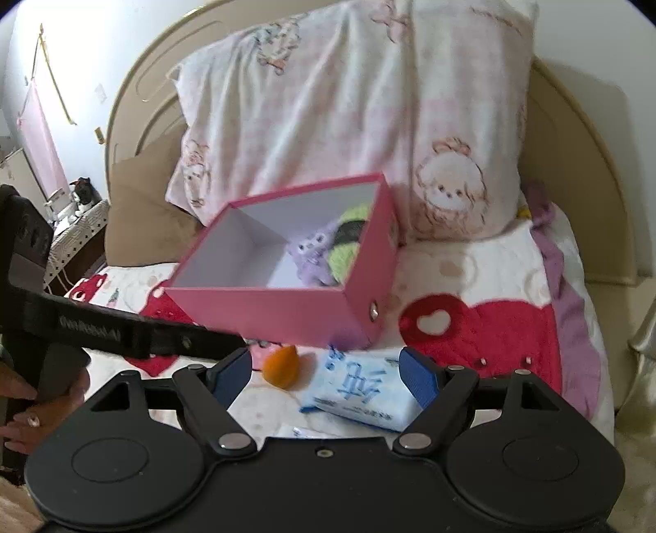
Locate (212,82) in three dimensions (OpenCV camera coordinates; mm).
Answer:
(-201, -368, 441)

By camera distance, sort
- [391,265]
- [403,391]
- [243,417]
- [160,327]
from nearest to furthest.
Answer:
[160,327] < [403,391] < [243,417] < [391,265]

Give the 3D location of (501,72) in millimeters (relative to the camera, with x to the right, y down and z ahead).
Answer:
(222, -264, 263)

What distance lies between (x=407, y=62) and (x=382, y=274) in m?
0.282

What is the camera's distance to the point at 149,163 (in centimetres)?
68.3

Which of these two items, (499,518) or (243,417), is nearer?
(499,518)

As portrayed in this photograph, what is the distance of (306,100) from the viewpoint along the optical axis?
0.400 metres

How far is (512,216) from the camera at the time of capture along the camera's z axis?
363mm

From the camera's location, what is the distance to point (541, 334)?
0.817 feet

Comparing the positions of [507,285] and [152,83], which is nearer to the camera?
[507,285]

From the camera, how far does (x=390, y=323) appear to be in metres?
0.350

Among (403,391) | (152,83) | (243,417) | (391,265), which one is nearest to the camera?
(403,391)

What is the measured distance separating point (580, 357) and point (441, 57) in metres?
0.379

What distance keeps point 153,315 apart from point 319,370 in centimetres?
42.2

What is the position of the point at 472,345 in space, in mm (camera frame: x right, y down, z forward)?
(153, 63, 281)

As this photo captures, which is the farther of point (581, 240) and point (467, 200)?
point (581, 240)

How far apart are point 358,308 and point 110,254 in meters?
0.956

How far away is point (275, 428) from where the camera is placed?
0.994ft

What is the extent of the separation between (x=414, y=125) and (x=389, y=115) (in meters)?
0.036

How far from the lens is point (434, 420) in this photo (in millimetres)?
64

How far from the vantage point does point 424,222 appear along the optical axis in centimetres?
41.0

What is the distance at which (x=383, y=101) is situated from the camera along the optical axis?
0.350m

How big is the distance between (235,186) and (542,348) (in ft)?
1.771
